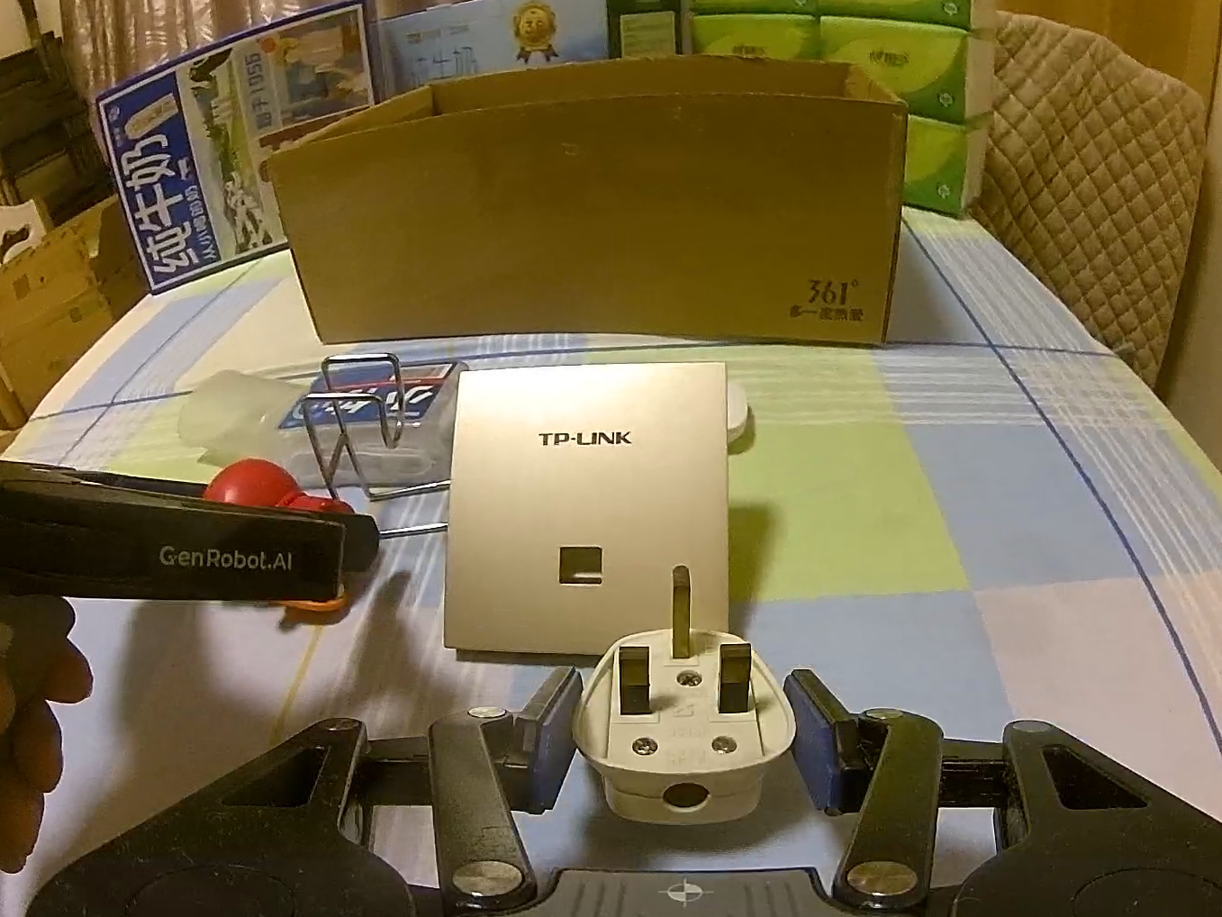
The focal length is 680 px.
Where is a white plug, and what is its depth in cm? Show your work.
Pixel: (683, 719)
Opposite edges: (612, 646), (750, 810)
Apparent span = √((750 - 612)² + (810 - 646)²) = 214 px
Physical span ≈ 4.2 cm
Depth = focal length × physical span / apparent span = 680 × 4.2 / 214 = 13.3 cm
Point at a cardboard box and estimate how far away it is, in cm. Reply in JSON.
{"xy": [697, 195], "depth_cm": 28.2}
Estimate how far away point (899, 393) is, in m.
0.298
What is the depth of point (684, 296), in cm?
32.2
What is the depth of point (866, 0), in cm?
40.1
